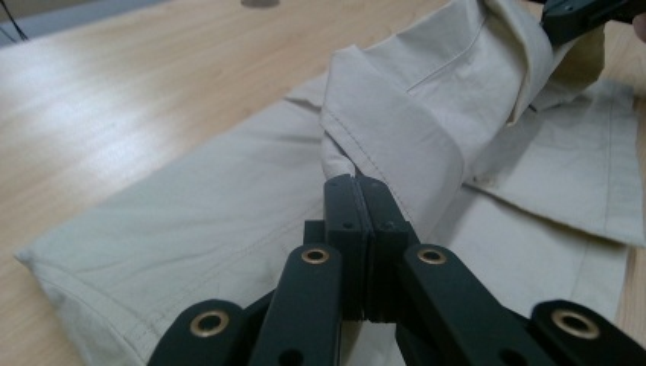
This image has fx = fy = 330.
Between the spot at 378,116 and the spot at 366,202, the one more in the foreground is the spot at 366,202.
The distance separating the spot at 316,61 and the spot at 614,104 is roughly 25.5cm.
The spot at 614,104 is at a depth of 27.1cm.
